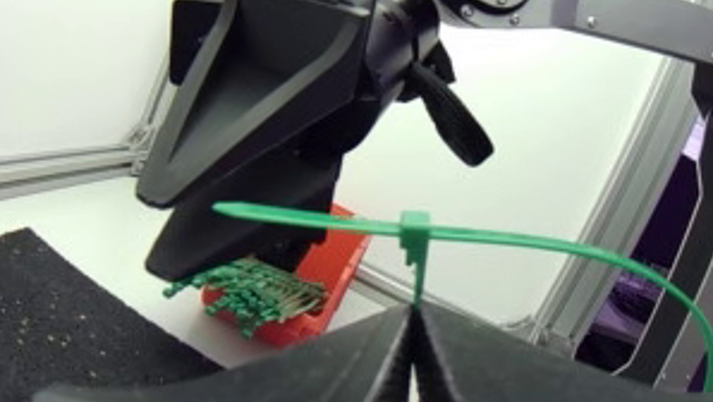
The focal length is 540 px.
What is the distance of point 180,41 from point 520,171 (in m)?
0.648

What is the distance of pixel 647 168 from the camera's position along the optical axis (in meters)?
0.706

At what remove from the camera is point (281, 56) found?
0.165 m

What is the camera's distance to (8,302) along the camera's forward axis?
0.400m

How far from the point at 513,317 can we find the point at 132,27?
730 millimetres

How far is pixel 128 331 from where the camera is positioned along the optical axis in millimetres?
459

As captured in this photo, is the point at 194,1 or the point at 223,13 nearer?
the point at 223,13

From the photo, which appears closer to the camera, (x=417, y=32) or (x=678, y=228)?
(x=417, y=32)

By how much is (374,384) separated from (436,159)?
76.0 centimetres

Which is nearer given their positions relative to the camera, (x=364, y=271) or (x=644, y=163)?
(x=644, y=163)

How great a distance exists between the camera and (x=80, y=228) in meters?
0.607

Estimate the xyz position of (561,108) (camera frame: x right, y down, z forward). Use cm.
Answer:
(30.2, -13.6, 75.6)

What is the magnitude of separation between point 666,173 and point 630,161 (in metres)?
0.061

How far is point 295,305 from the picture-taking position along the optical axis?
1.764 feet

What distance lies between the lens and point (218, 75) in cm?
16.1

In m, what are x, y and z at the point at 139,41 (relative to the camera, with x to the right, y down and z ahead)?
(-0.338, -0.238, 0.763)

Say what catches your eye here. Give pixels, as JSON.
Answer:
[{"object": "red box", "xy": [305, 293]}]

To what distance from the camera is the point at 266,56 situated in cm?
16.7
